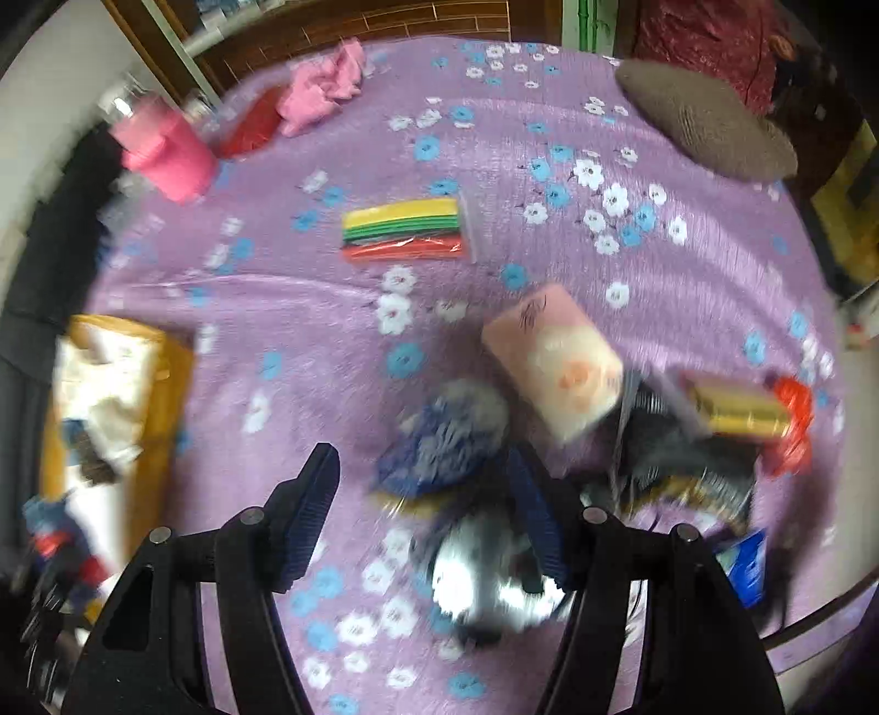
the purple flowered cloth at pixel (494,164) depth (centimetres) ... 23
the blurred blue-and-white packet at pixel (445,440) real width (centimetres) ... 4
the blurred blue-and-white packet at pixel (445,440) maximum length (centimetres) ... 8
